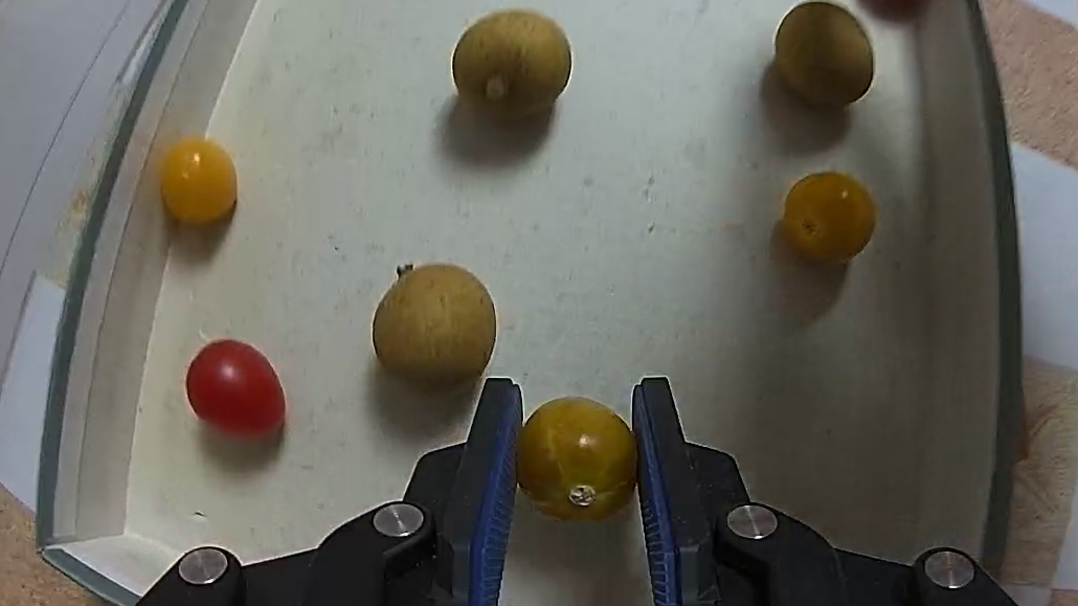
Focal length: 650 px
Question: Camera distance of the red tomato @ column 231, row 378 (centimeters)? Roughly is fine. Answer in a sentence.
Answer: The estimated depth of the red tomato @ column 231, row 378 from the camera is 12 cm.

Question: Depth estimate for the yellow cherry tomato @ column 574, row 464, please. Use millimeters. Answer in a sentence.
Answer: From the viewpoint of this photo, the yellow cherry tomato @ column 574, row 464 is 107 mm away.

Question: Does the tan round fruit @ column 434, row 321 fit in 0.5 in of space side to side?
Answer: No.

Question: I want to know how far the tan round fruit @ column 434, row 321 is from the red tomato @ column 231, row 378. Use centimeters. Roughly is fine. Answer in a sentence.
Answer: distance from the tan round fruit @ column 434, row 321 to the red tomato @ column 231, row 378 is roughly 5 cm

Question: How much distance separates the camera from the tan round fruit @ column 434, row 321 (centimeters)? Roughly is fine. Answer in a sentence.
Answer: The distance between the lens and the tan round fruit @ column 434, row 321 is 12 cm.

